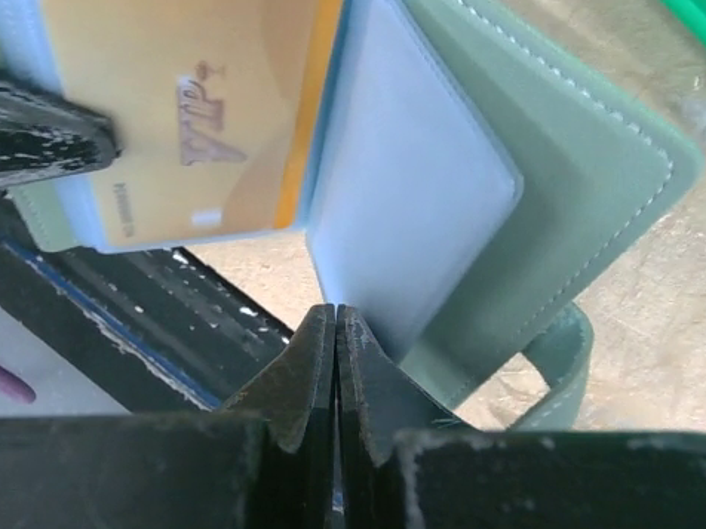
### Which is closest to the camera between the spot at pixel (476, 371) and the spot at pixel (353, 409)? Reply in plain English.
The spot at pixel (353, 409), by the look of it.

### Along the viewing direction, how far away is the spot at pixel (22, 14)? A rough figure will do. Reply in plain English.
Around 10 cm.

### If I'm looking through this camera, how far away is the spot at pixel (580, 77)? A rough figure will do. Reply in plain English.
The depth is 9 cm.

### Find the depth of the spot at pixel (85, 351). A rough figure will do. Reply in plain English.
Approximately 28 cm.

